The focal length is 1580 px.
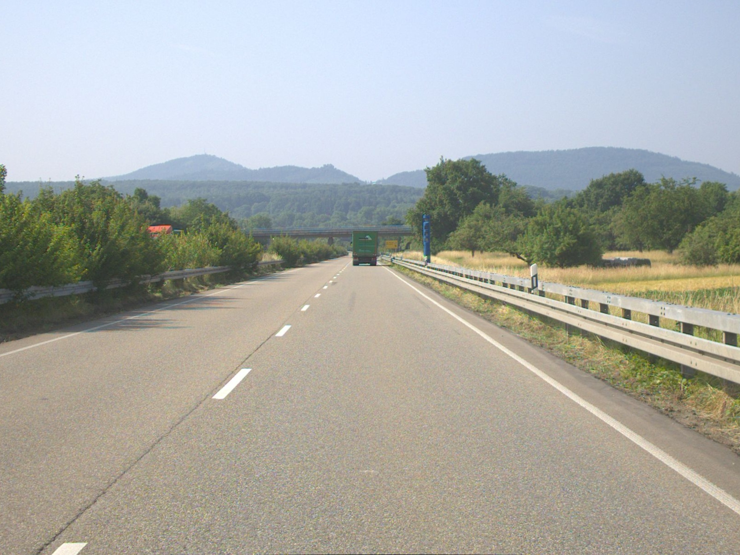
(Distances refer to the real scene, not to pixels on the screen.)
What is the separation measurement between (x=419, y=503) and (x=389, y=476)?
108 cm

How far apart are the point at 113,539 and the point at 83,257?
26.0 meters

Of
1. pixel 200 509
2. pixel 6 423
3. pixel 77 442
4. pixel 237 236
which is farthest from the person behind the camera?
pixel 237 236

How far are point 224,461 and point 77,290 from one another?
26.4 meters

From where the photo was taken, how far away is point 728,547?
8312mm

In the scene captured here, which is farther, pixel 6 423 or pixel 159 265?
pixel 159 265

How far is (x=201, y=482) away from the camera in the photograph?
10502 millimetres

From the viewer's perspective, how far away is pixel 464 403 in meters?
16.2

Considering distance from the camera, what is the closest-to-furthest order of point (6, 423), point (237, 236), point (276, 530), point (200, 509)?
point (276, 530), point (200, 509), point (6, 423), point (237, 236)

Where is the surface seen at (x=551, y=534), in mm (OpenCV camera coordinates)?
(1002, 1414, 8765)

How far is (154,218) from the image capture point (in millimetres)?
50601

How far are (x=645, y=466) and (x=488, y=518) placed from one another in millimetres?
2560

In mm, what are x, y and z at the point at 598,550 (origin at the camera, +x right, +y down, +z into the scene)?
(1203, 1428, 8336)

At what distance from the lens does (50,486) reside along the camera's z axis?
10300 millimetres

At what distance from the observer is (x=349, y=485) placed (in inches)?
411

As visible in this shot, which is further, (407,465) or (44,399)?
(44,399)

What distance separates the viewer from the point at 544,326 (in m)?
31.2

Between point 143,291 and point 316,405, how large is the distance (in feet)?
102

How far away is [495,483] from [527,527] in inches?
64.9

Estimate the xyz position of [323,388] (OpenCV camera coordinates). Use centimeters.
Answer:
(-52, 124, 1778)

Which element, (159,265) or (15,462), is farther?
(159,265)

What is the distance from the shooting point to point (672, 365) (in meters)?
18.6

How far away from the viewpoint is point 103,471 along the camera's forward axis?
10963mm
